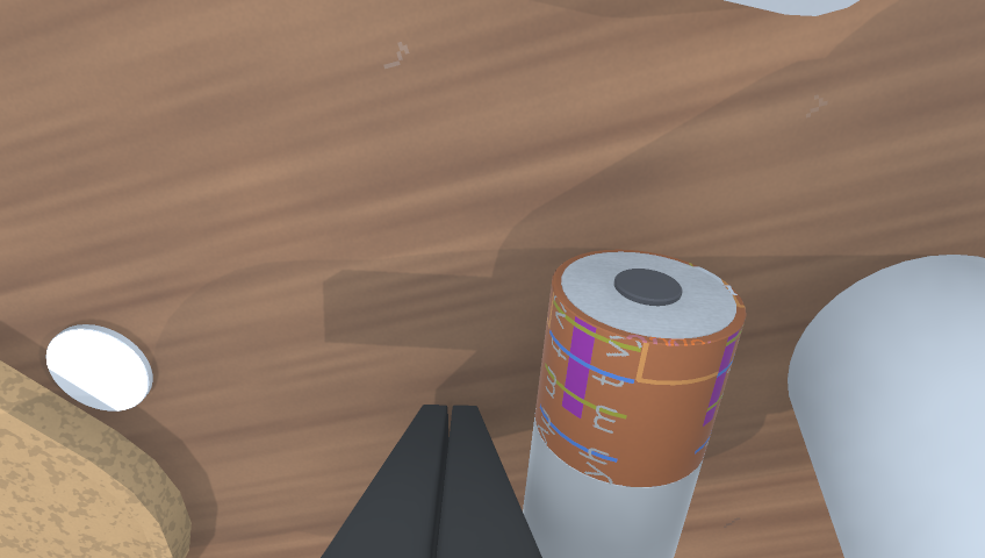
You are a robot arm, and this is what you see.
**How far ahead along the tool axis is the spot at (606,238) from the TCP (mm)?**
5 mm

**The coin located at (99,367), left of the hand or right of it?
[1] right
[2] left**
[2]

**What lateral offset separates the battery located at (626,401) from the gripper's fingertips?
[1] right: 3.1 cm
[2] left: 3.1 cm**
[1]

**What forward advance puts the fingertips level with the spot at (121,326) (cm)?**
0.6 cm

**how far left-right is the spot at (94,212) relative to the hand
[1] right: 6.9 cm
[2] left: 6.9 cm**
[2]

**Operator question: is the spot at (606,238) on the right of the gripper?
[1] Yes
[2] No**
[1]

